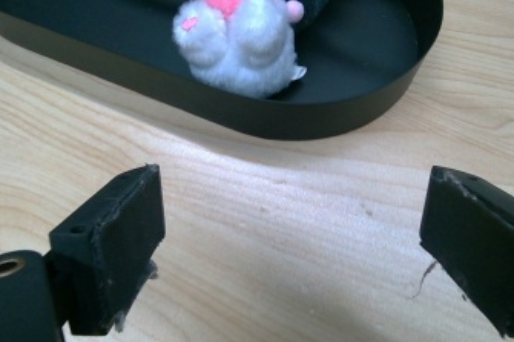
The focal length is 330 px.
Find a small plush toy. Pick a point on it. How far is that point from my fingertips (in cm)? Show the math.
Where the fingertips would meet: at (291, 191), depth ≈ 11.2 cm
Small plush toy: at (232, 29), depth ≈ 13.6 cm
Ahead = object depth - fingertip depth = 13.6 - 11.2 = 2.4 cm
Right of the fingertips ≈ -2.2 cm
Down from the fingertips ≈ -6.4 cm
Distance = sqrt(ahead^2 + right^2 + down^2) = sqrt(2.4^2 + (-2.2)^2 + (-6.4)^2) = 7.2 cm
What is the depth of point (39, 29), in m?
0.17
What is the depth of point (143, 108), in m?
0.18
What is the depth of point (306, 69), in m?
0.18
